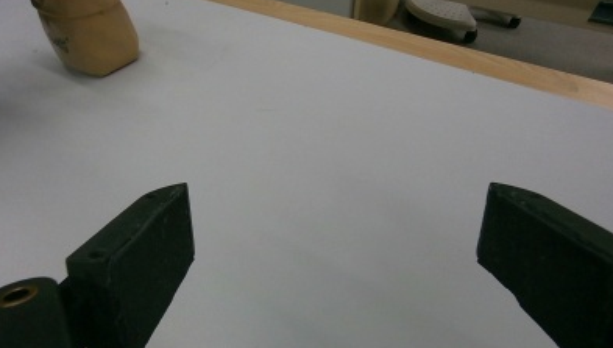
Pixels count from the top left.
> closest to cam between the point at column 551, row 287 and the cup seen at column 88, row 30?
The point at column 551, row 287
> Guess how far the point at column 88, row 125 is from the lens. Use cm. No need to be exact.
28 cm
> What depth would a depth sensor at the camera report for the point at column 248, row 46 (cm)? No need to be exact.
38 cm
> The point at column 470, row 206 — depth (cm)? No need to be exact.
23 cm
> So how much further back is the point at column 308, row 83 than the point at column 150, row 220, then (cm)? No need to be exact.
26 cm
